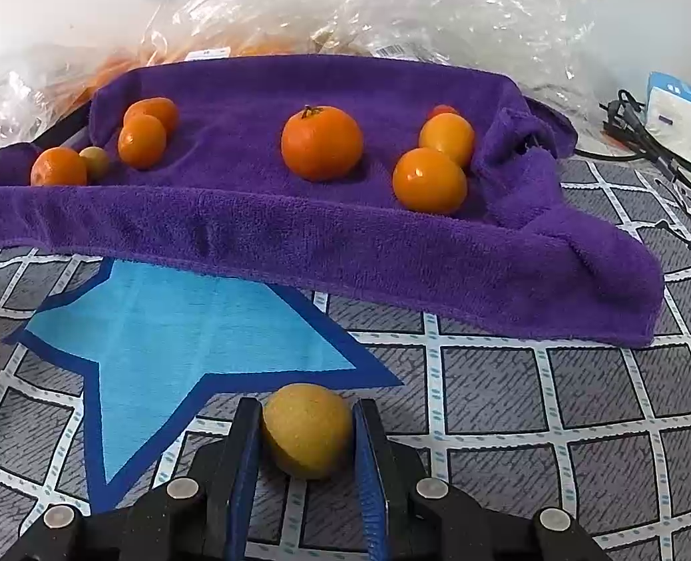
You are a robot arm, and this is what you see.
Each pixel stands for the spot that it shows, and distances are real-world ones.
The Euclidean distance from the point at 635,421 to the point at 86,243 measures 251 millimetres.
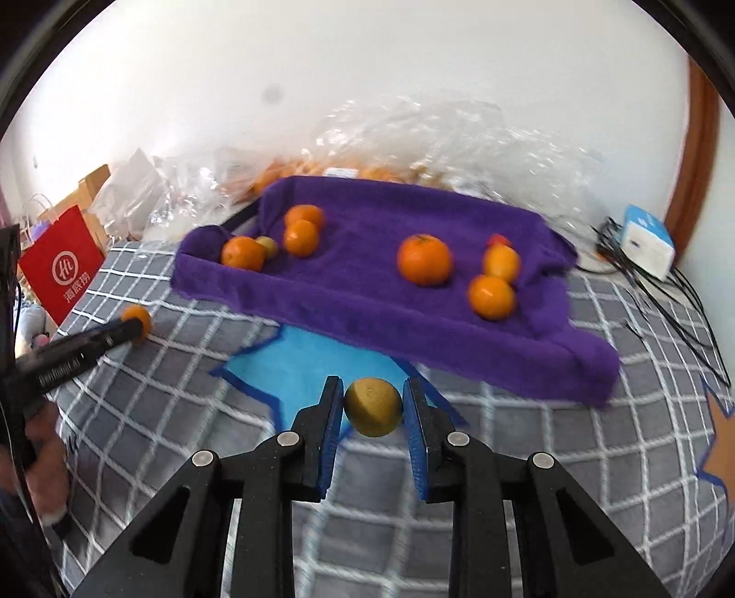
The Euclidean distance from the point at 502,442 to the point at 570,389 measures 60 millimetres.
